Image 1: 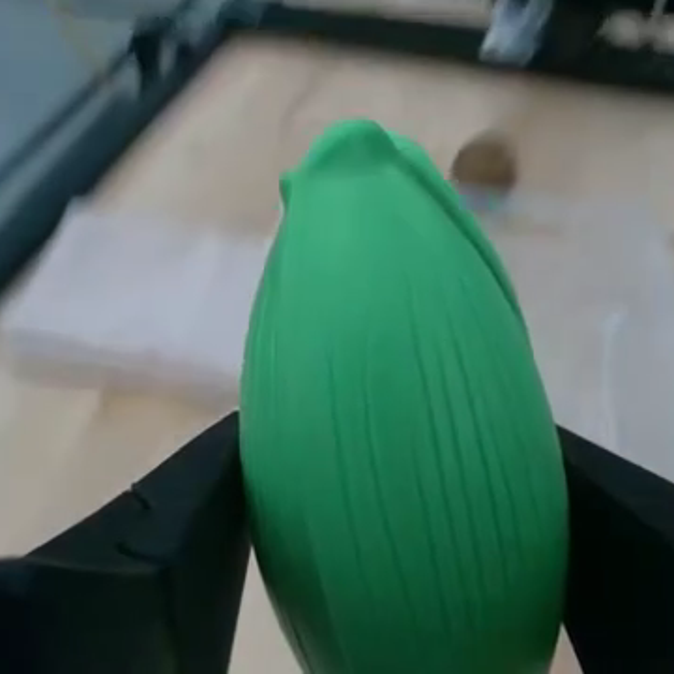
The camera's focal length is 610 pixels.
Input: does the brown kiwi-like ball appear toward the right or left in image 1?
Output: right
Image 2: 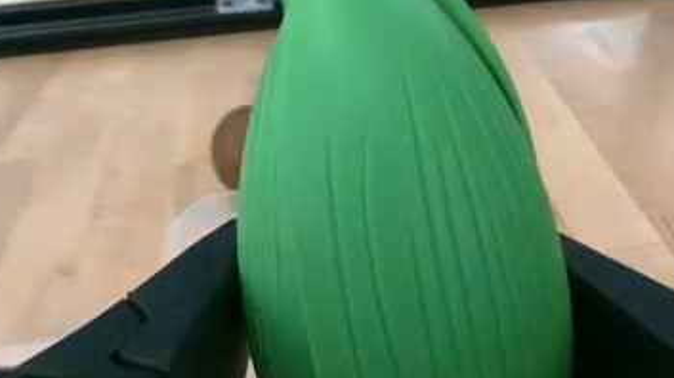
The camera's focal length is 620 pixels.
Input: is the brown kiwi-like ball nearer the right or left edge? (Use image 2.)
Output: left
